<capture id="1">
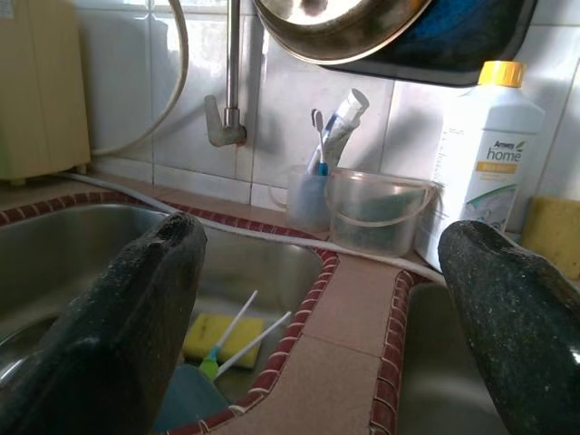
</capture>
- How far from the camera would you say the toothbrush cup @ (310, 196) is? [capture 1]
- The distance between the lens and the toothbrush cup @ (310, 196) is 48.1 centimeters.
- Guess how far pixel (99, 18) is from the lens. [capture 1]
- The depth of pixel (99, 18) is 59.7 centimeters.
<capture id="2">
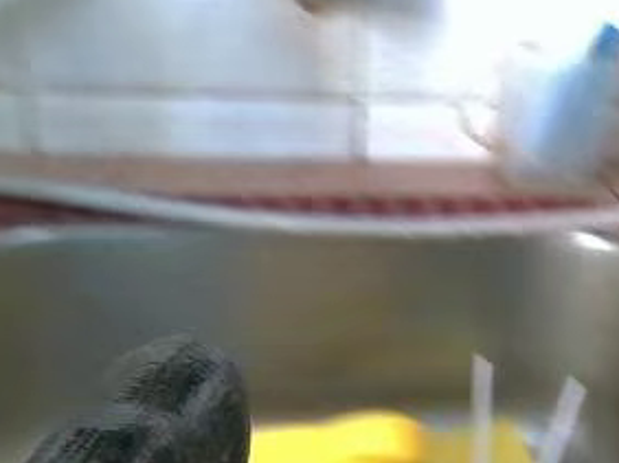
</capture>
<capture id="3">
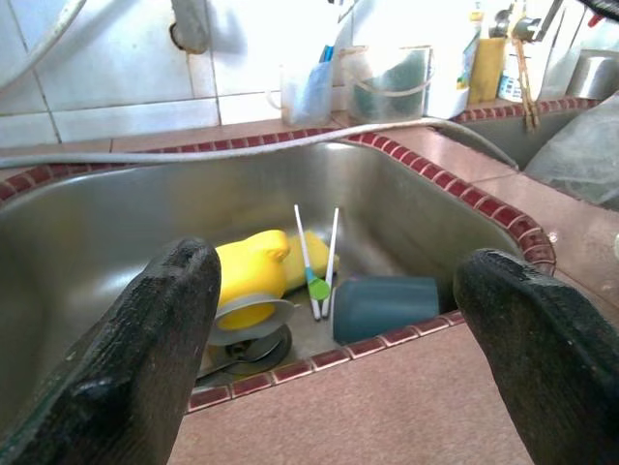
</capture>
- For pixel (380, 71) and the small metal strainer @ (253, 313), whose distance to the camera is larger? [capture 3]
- Of the pair pixel (380, 71) and the small metal strainer @ (253, 313), the one farther out is pixel (380, 71).
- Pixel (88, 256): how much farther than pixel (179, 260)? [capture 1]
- The distance from the camera to pixel (88, 256) minus the distance to pixel (179, 260) comes out to 47.7 centimeters.
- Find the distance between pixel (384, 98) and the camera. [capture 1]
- The distance from the camera to pixel (384, 98) is 47.8 centimeters.
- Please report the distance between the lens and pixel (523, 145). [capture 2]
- The estimated depth of pixel (523, 145) from the camera is 49.6 centimeters.
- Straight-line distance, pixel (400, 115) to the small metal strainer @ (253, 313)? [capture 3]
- Between pixel (400, 115) and the small metal strainer @ (253, 313), the distance is 29.7 centimeters.
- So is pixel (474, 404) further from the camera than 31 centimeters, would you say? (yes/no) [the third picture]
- no
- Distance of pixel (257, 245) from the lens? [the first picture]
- The depth of pixel (257, 245) is 49.0 centimeters.
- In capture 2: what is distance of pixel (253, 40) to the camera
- The z-distance from the camera to pixel (253, 40) is 53.1 centimeters.
